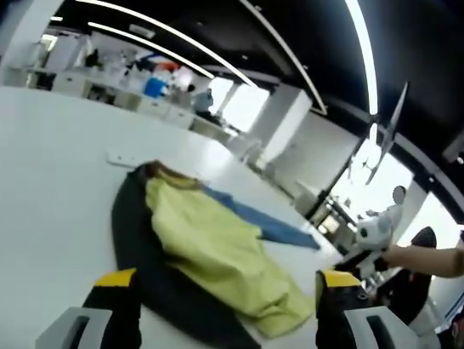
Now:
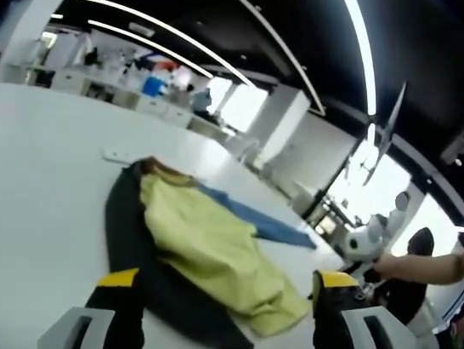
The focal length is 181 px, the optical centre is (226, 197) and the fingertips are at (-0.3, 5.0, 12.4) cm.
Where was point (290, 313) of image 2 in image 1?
[295, 314]
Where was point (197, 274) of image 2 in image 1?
[204, 277]
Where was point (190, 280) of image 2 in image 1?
[198, 284]
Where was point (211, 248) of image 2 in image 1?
[216, 252]
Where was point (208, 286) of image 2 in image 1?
[215, 289]
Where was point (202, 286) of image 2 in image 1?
[209, 289]
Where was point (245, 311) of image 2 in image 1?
[252, 314]
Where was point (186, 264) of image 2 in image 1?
[193, 268]
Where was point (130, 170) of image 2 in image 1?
[135, 174]
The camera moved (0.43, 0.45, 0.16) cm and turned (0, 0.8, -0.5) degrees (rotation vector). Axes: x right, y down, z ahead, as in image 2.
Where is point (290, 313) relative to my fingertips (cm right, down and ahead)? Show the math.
In image 1: (295, 314)
Lens distortion: too large to triangulate
Depth ≈ 22.5 cm
Right of the camera ≈ 9.8 cm
Down from the camera ≈ 18.0 cm
From the fingertips = (right, down, depth) − fingertips = (9.8, 18.0, 22.5) − (-0.3, 5.0, 12.4) = (10.1, 13.0, 10.1) cm
Between the fingers? no
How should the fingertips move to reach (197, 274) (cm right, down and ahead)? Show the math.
In image 1: (204, 277)
Lens distortion: small
Without the rotation = (204, 277) rotated by (0, -0.8, 0.5) degrees = (201, 277)
Disparity in x = 201 − 197 = 4 px, too small to triangulate
Depth ≈ 18.8 cm
Right of the camera ≈ -3.2 cm
Down from the camera ≈ 8.6 cm
From the fingertips = (right, down, depth) − fingertips = (-3.2, 8.6, 18.8) − (-0.3, 5.0, 12.4) = (-2.9, 3.6, 6.4) cm
Between the fingers? no
